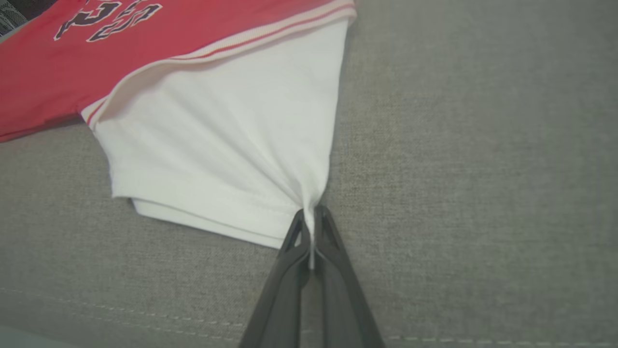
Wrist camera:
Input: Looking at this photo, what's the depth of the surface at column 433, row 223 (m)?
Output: 0.086 m.
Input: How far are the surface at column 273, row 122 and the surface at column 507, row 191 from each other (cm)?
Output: 9.6 cm.
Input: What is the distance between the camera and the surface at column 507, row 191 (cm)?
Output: 8.3 cm.
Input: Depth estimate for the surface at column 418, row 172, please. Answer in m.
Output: 0.092 m.
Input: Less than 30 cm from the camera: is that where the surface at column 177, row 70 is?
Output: Yep.
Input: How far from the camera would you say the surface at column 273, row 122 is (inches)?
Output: 4.3 in.
